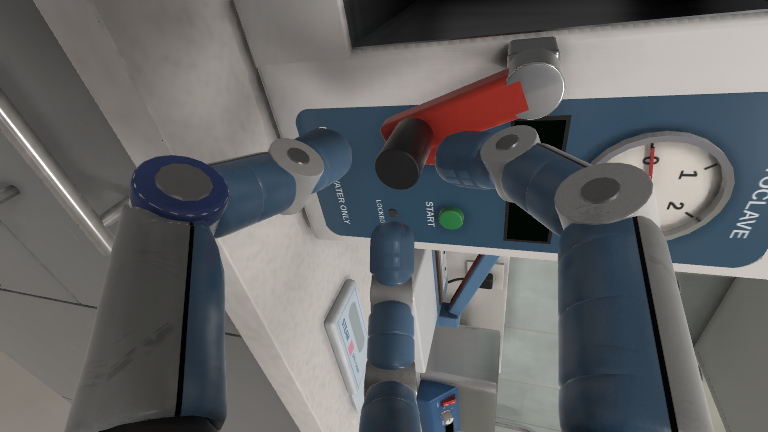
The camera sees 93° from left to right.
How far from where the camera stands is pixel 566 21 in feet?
0.56

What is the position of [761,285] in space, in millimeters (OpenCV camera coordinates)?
(757, 139, 730)

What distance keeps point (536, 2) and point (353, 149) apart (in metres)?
0.14

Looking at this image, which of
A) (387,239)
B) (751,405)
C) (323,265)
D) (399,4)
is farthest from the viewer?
(751,405)

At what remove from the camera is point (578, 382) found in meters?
0.05

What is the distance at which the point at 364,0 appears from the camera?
0.677ft

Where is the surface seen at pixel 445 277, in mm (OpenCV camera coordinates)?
(127, 127, 750)

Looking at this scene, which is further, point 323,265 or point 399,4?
point 323,265

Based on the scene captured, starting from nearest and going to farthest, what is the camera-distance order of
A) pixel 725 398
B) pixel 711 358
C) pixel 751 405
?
pixel 751 405 < pixel 725 398 < pixel 711 358

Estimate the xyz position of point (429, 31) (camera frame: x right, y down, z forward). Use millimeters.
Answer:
(25, -101, 199)

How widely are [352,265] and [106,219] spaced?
220 millimetres

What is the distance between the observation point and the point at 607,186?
0.240ft

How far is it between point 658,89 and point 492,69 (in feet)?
0.24

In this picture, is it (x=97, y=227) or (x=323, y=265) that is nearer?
(x=97, y=227)

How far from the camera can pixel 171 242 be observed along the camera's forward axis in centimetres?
6.4

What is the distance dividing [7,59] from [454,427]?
37.35 inches

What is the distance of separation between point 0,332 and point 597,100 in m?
0.92

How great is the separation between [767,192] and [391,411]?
8.10 inches

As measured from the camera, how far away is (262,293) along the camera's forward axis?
247 millimetres

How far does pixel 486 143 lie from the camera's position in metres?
0.11

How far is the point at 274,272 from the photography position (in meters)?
0.26

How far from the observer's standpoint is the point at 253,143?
0.23 metres

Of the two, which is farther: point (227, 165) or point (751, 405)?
point (751, 405)
